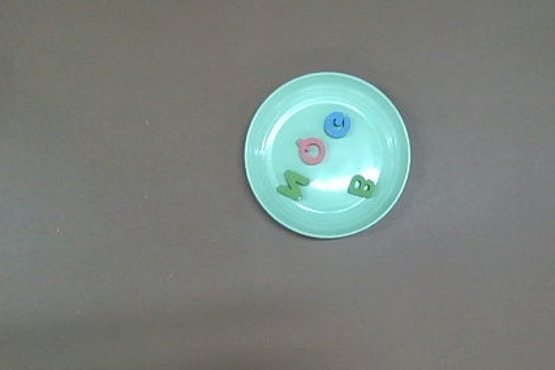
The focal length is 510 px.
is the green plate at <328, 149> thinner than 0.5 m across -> yes
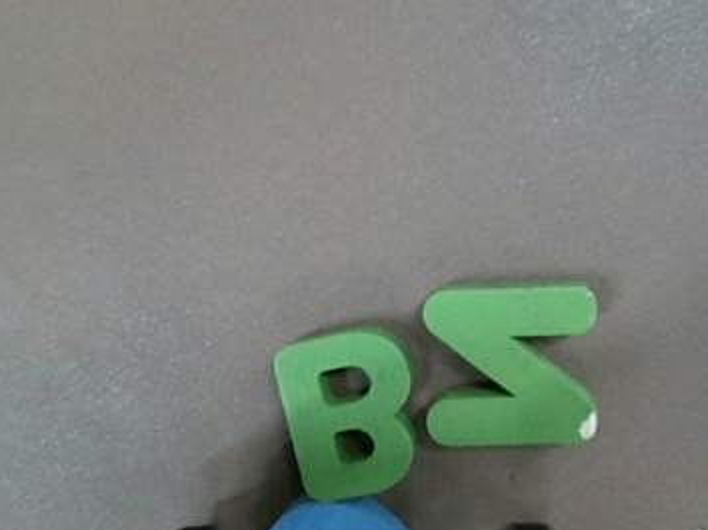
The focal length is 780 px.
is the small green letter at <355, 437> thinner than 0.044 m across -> yes
